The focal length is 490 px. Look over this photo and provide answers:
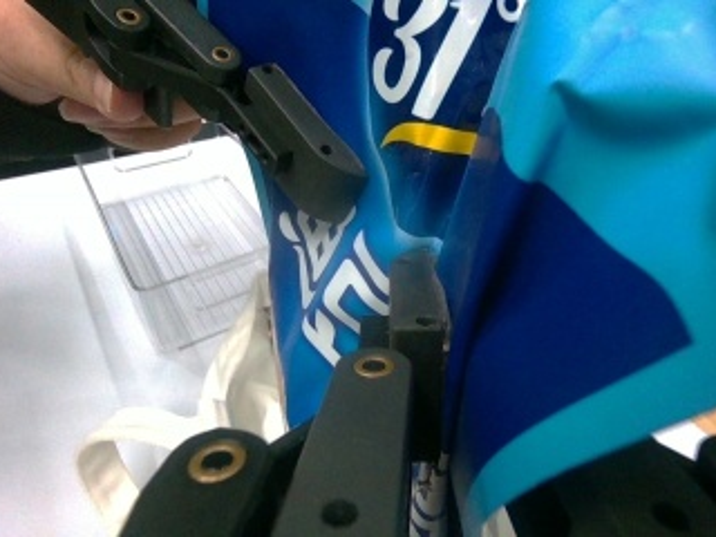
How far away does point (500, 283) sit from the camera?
0.208 feet

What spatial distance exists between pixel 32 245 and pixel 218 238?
183mm

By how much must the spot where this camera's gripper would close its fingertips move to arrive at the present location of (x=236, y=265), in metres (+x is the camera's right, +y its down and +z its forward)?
(-0.138, -0.010, 0.389)

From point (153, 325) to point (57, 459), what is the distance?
12.7 centimetres

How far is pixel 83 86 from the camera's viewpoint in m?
0.169

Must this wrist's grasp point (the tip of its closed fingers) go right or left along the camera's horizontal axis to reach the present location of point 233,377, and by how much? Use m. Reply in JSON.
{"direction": "left", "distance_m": 0.081}

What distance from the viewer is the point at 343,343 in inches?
5.59

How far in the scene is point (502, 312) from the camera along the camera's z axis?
0.205 feet

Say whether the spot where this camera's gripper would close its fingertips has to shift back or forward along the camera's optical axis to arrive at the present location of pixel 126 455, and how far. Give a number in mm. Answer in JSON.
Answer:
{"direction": "forward", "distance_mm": 236}

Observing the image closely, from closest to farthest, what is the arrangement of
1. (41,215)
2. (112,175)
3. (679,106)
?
1. (679,106)
2. (41,215)
3. (112,175)

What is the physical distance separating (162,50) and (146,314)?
0.351m

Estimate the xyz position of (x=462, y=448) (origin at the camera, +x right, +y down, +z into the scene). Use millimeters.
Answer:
(16, 28, 74)

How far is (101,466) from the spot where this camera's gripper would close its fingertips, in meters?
0.262

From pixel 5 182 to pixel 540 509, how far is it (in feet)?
2.314

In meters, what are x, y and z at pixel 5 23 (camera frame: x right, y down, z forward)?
(-0.121, -0.084, 0.174)

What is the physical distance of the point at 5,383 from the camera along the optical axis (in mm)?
389

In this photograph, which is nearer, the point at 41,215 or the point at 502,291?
the point at 502,291

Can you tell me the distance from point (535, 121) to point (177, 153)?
0.681 m

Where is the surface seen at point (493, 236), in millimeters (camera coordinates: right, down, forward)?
(18, -4, 63)

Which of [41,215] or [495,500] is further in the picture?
[41,215]

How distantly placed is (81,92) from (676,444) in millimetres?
438

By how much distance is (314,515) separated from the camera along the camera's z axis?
0.050 meters

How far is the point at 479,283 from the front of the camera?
0.219 feet

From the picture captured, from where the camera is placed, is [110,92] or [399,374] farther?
[110,92]

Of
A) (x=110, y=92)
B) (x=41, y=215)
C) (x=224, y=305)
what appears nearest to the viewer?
(x=110, y=92)

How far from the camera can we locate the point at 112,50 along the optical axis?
142 mm

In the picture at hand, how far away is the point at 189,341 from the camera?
0.424 metres
